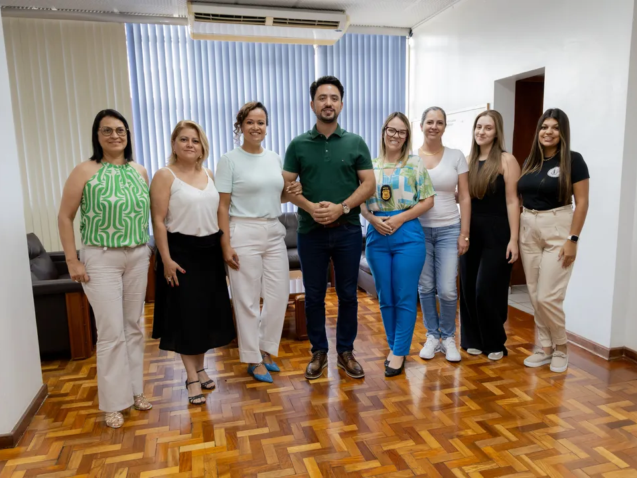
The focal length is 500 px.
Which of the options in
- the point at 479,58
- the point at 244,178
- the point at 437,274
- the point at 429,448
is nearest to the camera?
the point at 429,448

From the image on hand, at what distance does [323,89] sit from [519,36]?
233 centimetres

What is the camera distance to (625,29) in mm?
3118

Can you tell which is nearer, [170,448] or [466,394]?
[170,448]

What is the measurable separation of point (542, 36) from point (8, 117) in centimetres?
376

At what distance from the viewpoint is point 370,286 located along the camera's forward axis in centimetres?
501

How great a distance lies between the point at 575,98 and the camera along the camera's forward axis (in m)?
3.58

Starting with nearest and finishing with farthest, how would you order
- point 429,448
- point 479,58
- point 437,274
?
1. point 429,448
2. point 437,274
3. point 479,58

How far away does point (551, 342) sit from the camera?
3232mm

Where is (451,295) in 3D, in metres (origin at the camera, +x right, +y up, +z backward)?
(0.89, -0.38, -3.31)

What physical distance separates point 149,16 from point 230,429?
4.64m

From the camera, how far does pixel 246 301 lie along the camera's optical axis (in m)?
2.92

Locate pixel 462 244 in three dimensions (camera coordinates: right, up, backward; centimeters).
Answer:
(94, -4, -321)

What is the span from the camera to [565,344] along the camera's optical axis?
316cm

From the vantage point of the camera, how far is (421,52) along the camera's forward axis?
5.97 m

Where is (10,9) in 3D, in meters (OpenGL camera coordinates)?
(-3.06, 2.28, -5.01)

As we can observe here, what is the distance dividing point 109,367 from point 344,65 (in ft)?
15.7

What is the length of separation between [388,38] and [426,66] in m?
0.73

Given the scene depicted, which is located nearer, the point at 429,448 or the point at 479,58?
the point at 429,448

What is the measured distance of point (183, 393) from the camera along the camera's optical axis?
9.78ft

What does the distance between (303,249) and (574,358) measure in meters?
2.01

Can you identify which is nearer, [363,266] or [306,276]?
[306,276]

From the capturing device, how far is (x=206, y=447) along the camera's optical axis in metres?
2.37
